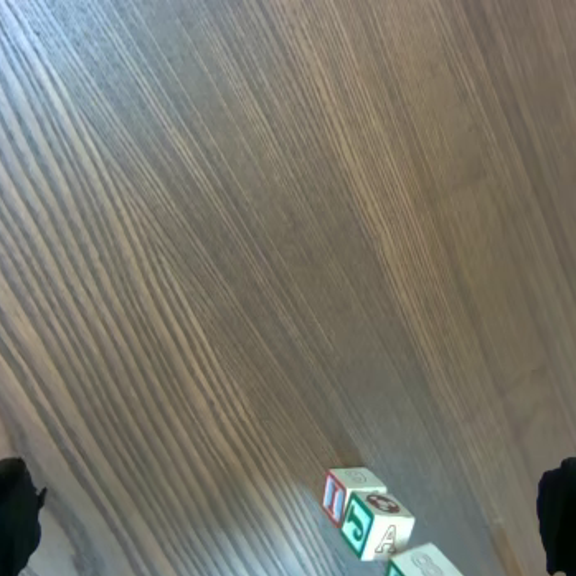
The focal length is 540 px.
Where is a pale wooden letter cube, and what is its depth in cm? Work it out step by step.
Position in the image: (378, 520)
Edge pixels: (366, 559), (387, 495)
Span in pixels = sqrt((387 - 366)^2 + (559 - 495)^2) = 67 px
Real span: about 3.9 cm
Depth = focal length * real span / span in pixels = 540 * 3.9 / 67 = 31.4 cm
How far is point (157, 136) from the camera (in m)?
0.284
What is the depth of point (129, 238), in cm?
28.8
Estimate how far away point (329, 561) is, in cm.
37.8
